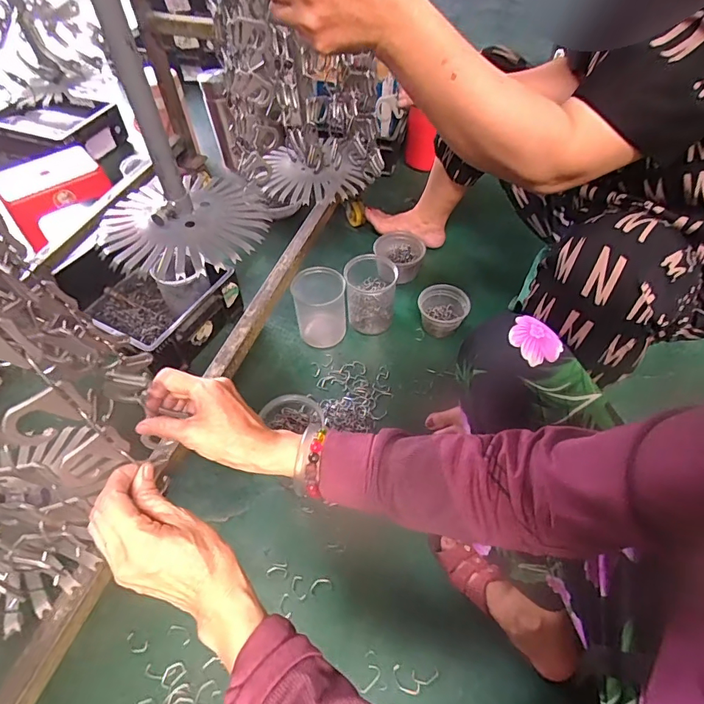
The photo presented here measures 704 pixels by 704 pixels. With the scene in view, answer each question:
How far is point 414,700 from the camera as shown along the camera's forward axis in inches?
22.31

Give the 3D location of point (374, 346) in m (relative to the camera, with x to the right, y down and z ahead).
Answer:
(0.047, -0.012, 0.932)

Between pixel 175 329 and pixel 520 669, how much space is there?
2.455ft

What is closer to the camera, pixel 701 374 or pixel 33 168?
pixel 701 374

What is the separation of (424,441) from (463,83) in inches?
12.15

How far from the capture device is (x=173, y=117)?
110.6cm

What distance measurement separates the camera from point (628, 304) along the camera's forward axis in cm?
41.6

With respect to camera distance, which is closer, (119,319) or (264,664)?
(264,664)

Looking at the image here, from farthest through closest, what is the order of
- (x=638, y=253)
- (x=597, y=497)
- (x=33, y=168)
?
1. (x=33, y=168)
2. (x=638, y=253)
3. (x=597, y=497)

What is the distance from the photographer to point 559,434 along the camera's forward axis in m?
0.341

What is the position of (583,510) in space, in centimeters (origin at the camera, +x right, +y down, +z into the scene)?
(15.5, 10.6, 29.8)

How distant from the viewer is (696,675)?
0.903ft

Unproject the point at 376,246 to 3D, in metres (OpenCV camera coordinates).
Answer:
(0.057, -0.249, 1.043)

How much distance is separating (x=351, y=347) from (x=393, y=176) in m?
0.623

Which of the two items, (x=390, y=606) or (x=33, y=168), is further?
(x=33, y=168)

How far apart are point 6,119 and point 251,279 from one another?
38.83 inches

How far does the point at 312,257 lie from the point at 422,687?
85.5 cm

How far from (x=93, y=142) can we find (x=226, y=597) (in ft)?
4.879

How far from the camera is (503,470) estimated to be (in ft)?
1.150

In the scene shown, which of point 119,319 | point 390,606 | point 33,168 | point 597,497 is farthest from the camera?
point 33,168

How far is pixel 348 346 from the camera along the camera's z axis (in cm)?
92.9

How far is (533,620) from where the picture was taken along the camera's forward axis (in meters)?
0.527

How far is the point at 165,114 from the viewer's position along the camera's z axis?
3.602 ft
